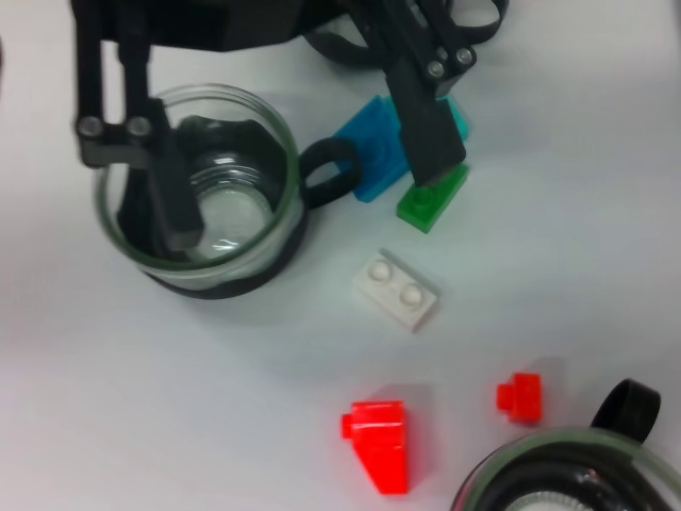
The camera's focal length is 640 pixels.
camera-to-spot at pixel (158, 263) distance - 223 mm
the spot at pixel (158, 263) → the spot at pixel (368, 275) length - 80 mm
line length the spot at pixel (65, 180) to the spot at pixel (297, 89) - 112 mm
